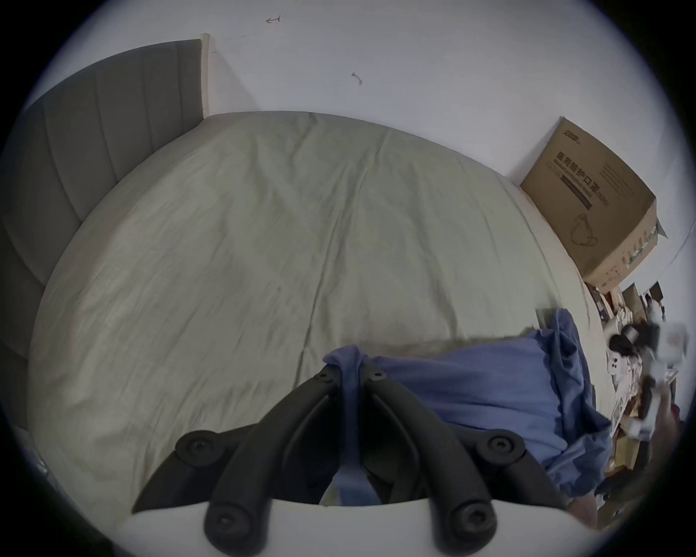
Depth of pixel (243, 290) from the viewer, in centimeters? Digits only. 18.0
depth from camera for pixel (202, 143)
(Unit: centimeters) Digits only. 35.5
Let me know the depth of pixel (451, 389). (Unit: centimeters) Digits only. 13.9
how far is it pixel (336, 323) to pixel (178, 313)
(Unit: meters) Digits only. 0.154
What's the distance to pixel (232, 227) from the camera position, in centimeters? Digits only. 21.9
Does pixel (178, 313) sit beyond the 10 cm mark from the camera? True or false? true
